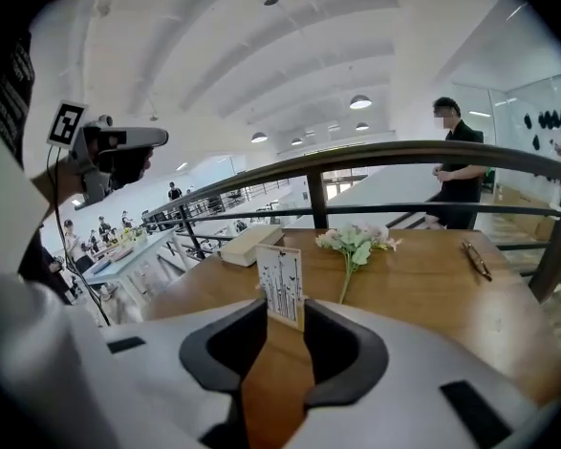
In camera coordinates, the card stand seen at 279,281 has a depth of 8.9 inches.
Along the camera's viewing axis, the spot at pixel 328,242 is 15.5 inches out.
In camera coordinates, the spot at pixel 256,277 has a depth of 14.9 inches.
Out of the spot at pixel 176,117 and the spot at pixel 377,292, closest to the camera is the spot at pixel 377,292.
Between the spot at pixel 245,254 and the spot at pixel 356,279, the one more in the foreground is the spot at pixel 356,279.
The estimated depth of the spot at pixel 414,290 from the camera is 7.8 inches.
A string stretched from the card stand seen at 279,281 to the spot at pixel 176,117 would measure 218.2 inches.
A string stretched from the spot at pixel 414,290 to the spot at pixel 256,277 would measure 14.5 inches.
